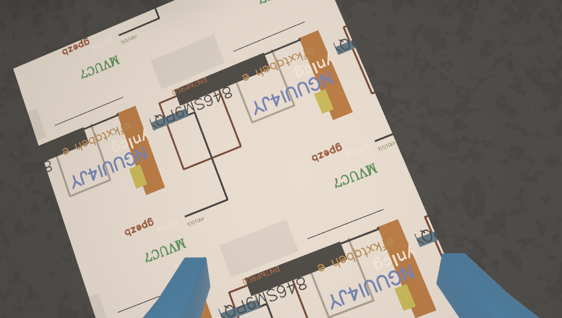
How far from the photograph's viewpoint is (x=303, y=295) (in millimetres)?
171

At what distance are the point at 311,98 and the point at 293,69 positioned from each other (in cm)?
2.1

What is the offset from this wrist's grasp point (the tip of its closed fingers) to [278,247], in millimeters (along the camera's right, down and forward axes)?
(-17, 12, 67)

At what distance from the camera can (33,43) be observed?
191 millimetres

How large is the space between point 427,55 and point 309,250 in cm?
13.8

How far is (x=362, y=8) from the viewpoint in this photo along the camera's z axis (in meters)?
0.179

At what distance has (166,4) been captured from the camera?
7.35 inches

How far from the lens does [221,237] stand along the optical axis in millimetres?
176

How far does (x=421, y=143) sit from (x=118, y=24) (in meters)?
0.206

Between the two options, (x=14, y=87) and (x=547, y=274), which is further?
(x=14, y=87)

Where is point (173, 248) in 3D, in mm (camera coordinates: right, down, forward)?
(-66, 55, 177)

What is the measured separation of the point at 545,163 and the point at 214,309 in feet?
0.698

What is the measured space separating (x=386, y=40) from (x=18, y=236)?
0.861 feet

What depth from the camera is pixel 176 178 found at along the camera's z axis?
7.08 inches

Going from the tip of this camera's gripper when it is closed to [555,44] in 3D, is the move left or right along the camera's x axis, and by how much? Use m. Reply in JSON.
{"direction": "right", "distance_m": 0.147}

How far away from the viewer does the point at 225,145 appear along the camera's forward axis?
0.588 feet

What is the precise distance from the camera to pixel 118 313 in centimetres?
17.7

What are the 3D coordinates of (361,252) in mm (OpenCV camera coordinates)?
(48, 55, 171)

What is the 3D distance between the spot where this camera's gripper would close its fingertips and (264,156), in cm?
8.7

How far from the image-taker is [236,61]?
0.182 metres

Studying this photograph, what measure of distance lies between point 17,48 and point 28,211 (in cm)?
10.8

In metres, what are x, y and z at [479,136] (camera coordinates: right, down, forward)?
(0.117, -0.014, 0.171)

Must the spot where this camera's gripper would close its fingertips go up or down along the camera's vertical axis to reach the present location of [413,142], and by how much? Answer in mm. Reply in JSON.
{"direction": "up", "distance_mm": 52}
